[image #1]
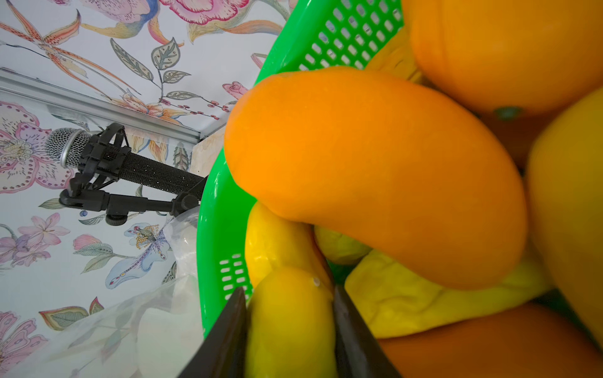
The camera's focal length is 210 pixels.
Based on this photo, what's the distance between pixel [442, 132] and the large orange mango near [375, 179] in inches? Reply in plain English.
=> Approximately 1.0 inches.
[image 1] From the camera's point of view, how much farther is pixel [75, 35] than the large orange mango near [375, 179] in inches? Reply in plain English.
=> That's about 8.7 inches.
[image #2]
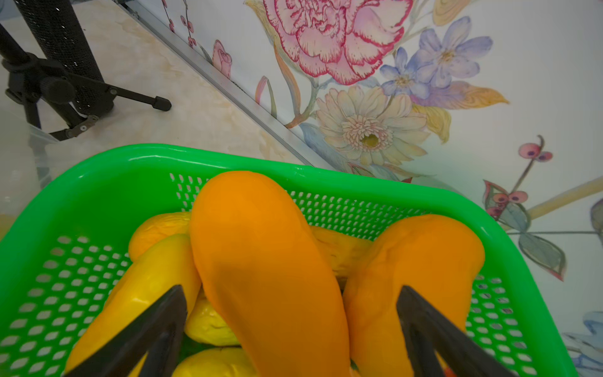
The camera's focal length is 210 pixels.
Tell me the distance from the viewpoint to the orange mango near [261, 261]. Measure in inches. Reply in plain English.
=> Roughly 4.9 inches.
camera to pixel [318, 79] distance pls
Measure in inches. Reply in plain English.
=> About 10.1 inches.
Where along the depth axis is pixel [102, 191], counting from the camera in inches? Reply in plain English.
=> Pixel [102, 191] sits about 6.0 inches away.
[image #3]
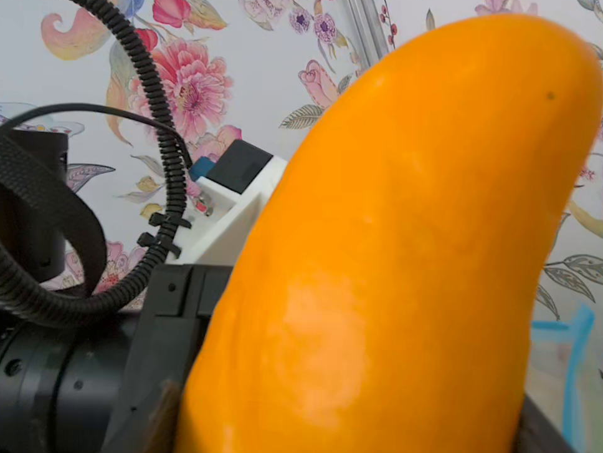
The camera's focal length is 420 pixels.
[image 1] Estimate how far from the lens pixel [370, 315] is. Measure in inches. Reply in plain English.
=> 3.4 inches, roughly.
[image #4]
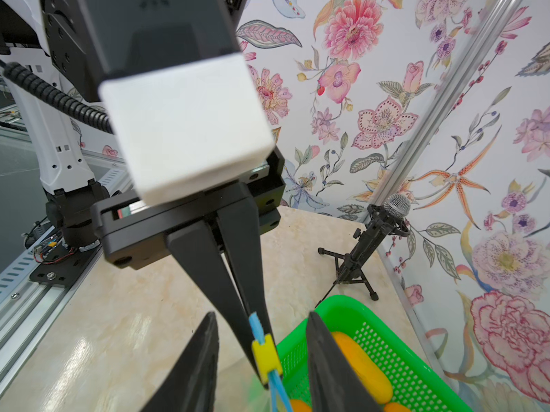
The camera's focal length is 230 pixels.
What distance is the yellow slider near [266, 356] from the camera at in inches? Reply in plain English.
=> Depth: 4.1 inches.
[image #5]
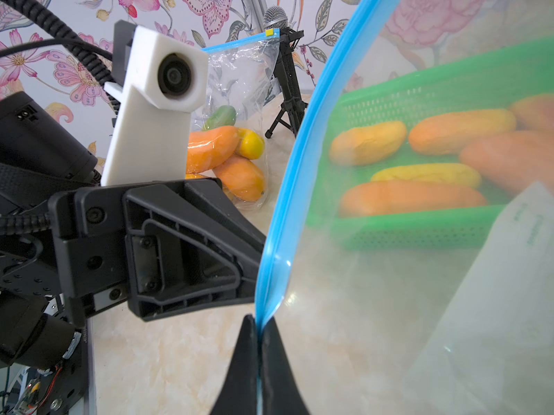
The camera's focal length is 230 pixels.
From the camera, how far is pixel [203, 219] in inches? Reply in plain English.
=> Approximately 4.2 inches.
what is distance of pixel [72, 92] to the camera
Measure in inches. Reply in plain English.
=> About 19.2 inches.
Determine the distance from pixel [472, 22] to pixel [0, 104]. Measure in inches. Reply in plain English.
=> Just about 22.6 inches.
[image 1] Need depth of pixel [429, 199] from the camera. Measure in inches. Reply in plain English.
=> 2.9 inches, roughly.
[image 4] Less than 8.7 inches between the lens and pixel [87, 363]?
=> No
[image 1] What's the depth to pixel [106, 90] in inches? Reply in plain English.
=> 17.0 inches or so.
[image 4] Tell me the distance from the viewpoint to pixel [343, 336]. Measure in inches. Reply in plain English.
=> It's roughly 16.8 inches from the lens.
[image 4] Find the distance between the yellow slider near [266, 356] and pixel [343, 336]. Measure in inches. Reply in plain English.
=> About 15.0 inches, straight-line.
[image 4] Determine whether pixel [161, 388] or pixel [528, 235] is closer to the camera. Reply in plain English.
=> The nearer one is pixel [161, 388].
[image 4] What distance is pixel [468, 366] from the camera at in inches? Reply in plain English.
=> It's roughly 18.7 inches from the lens.
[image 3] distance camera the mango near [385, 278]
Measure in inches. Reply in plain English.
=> Around 2.7 inches.
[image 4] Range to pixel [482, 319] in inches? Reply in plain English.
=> Roughly 18.3 inches.
